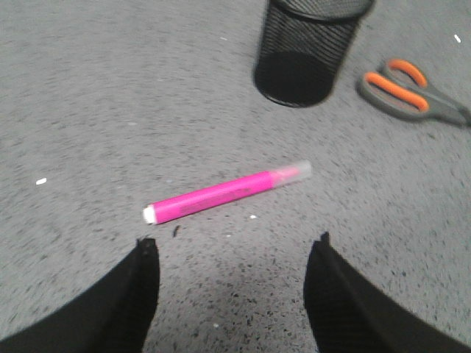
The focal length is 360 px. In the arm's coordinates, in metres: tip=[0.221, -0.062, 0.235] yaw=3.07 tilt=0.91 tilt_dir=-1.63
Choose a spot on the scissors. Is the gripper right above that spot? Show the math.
Scissors: at (401, 91)
Going straight down, the gripper lands at: (229, 325)
Error right in the picture ≈ 0.157 m
Error up in the picture ≈ 0.208 m
Picture right, in the arm's axes = (cos(yaw), sin(yaw)) = (cos(3.07), sin(3.07)) = (-0.997, 0.072)
Picture up, in the arm's axes = (-sin(yaw), cos(yaw)) = (-0.072, -0.997)
Move = error right * picture right + error up * picture up = 0.157 * (-0.997, 0.072) + 0.208 * (-0.072, -0.997) = (-0.172, -0.196) m
Goal = tip + move = (0.221, -0.062) + (-0.172, -0.196) = (0.049, -0.258) m
Distance to move = sqrt((-0.172)^2 + (-0.196)^2) = 0.261 m
Lined up (within 0.02 m)? 0.261 >= 0.02, so no
